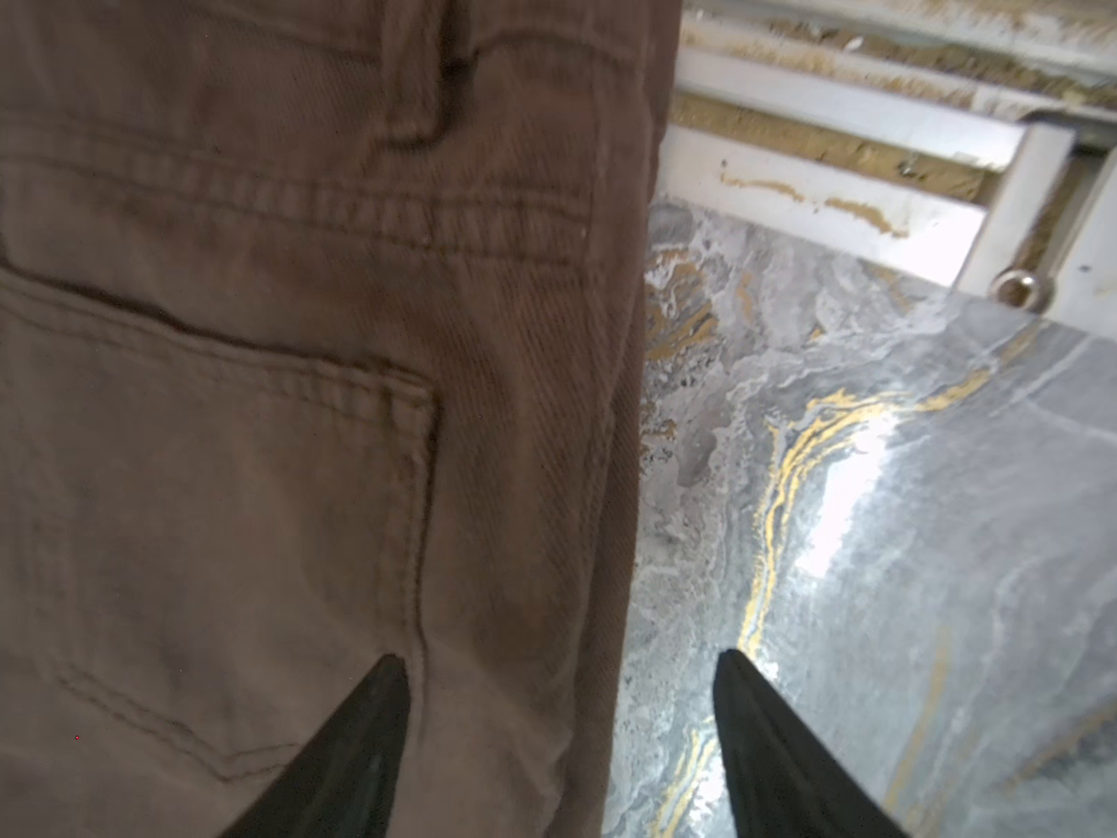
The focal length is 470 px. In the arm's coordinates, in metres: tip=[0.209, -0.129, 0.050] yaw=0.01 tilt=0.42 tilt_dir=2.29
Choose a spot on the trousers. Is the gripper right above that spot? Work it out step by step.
Trousers: at (299, 266)
Where the gripper would land: (595, 572)
Error right in the image ≈ -0.051 m
Error up in the image ≈ 0.077 m
Image right, in the arm's axes = (cos(yaw), sin(yaw)) = (cos(0.01), sin(0.01)) = (1.000, 0.010)
Image up, in the arm's axes = (-sin(yaw), cos(yaw)) = (-0.010, 1.000)
Move = error right × image right + error up × image up = -0.051 × (1.000, 0.010) + 0.077 × (-0.010, 1.000) = (-0.052, 0.076) m
New position = tip + move = (0.209, -0.129) + (-0.052, 0.076) = (0.157, -0.053) m
Length of the move = √((-0.052)² + 0.076²) = 0.092 m
Lined up (within 0.02 m)? 0.092 ≥ 0.02, so no
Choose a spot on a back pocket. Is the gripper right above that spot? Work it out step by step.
Back pocket: at (201, 478)
Where the gripper would land: (595, 572)
Error right in the image ≈ -0.088 m
Error up in the image ≈ 0.032 m
Image right, in the arm's axes = (cos(yaw), sin(yaw)) = (cos(0.01), sin(0.01)) = (1.000, 0.010)
Image up, in the arm's axes = (-sin(yaw), cos(yaw)) = (-0.010, 1.000)
Move = error right × image right + error up × image up = -0.088 × (1.000, 0.010) + 0.032 × (-0.010, 1.000) = (-0.088, 0.031) m
New position = tip + move = (0.209, -0.129) + (-0.088, 0.031) = (0.121, -0.098) m
Length of the move = √((-0.088)² + 0.031²) = 0.093 m
Lined up (within 0.02 m)? 0.093 ≥ 0.02, so no
